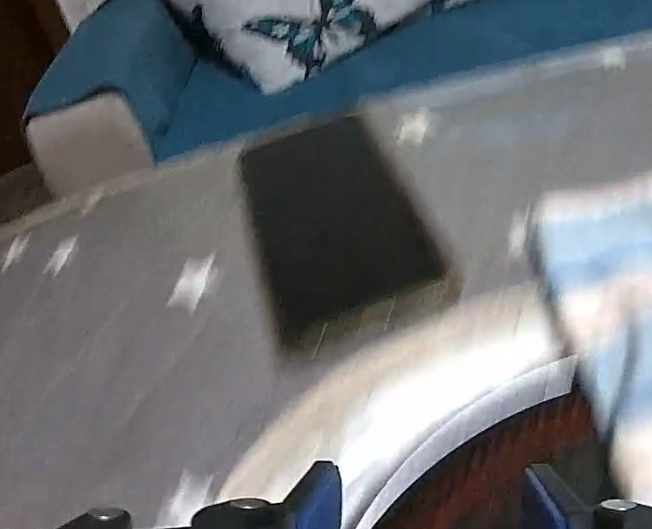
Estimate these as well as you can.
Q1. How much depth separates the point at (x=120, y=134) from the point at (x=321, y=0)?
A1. 0.176 metres

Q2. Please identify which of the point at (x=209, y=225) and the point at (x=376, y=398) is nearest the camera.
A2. the point at (x=376, y=398)

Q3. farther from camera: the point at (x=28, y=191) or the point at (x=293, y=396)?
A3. the point at (x=28, y=191)

